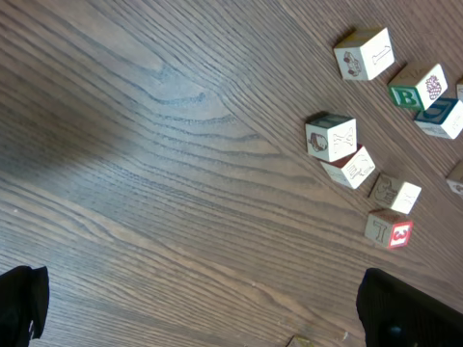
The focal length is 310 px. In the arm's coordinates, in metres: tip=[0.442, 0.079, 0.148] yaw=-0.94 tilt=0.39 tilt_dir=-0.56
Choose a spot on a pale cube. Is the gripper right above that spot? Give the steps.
Pale cube: pixel (365, 51)
Where the gripper would land: (116, 159)
Gap right in the image ≈ 0.190 m
Gap up in the image ≈ 0.079 m
Image right, in the arm's axes = (cos(yaw), sin(yaw)) = (cos(-0.94), sin(-0.94)) = (0.590, -0.808)
Image up, in the arm's axes = (-sin(yaw), cos(yaw)) = (0.808, 0.590)
Move = gap right * image right + gap up * image up = 0.190 * (0.590, -0.808) + 0.079 * (0.808, 0.590) = (0.176, -0.107) m
New position = tip + move = (0.442, 0.079) + (0.176, -0.107) = (0.618, -0.028) m
Distance to move = sqrt(0.176^2 + (-0.107)^2) = 0.206 m
Lined up (within 0.02 m)? 0.206 >= 0.02, so no
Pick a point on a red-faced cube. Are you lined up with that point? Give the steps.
Red-faced cube: pixel (390, 226)
Where the gripper would land: (116, 159)
Gap right in the image ≈ 0.273 m
Gap up in the image ≈ -0.089 m
Image right, in the arm's axes = (cos(yaw), sin(yaw)) = (cos(-0.94), sin(-0.94)) = (0.590, -0.808)
Image up, in the arm's axes = (-sin(yaw), cos(yaw)) = (0.808, 0.590)
Move = gap right * image right + gap up * image up = 0.273 * (0.590, -0.808) + (-0.089) * (0.808, 0.590) = (0.089, -0.273) m
New position = tip + move = (0.442, 0.079) + (0.089, -0.273) = (0.531, -0.194) m
Distance to move = sqrt(0.089^2 + (-0.273)^2) = 0.287 m
Lined up (within 0.02 m)? 0.287 >= 0.02, so no
